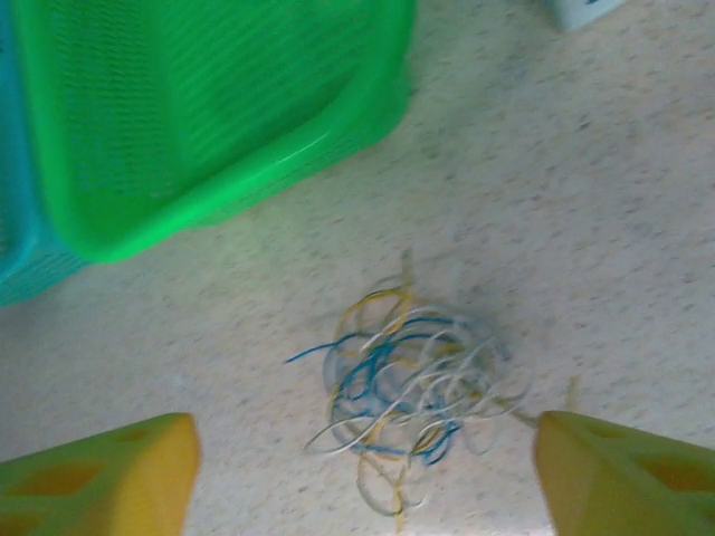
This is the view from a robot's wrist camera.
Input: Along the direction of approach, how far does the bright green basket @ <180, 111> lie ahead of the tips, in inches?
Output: 12.4
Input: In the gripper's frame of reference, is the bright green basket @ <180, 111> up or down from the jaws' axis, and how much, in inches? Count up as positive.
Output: 1.3
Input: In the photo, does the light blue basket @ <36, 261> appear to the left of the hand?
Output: Yes.
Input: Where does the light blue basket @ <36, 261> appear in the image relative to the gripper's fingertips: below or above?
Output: Above.
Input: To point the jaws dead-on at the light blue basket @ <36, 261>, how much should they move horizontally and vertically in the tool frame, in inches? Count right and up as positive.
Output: [-9.0, -2.2]
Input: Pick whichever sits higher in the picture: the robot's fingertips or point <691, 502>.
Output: The robot's fingertips.
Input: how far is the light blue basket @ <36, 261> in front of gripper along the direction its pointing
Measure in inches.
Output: 8.1
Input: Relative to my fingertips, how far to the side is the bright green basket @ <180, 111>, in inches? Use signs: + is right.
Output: -6.0
